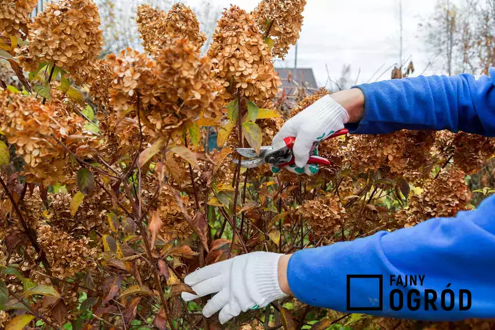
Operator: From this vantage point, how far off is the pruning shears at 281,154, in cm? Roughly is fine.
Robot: about 124cm
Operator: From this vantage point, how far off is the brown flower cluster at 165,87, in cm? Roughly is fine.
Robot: about 92cm
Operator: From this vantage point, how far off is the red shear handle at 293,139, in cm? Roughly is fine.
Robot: about 123cm
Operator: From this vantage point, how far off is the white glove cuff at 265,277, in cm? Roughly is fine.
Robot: about 109cm
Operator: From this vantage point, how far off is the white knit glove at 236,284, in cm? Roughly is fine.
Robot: about 110cm
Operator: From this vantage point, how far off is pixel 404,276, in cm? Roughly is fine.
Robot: about 98cm
